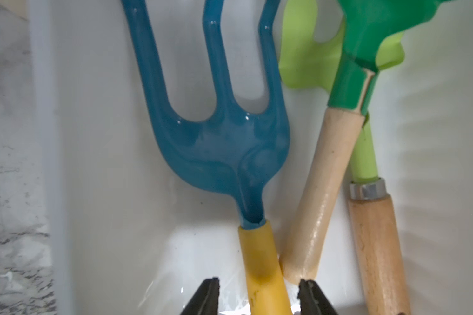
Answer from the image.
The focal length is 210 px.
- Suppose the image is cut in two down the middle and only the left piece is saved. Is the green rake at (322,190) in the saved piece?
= no
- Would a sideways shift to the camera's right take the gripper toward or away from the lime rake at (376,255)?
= toward
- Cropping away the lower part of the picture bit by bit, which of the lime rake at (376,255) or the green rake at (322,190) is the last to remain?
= the green rake
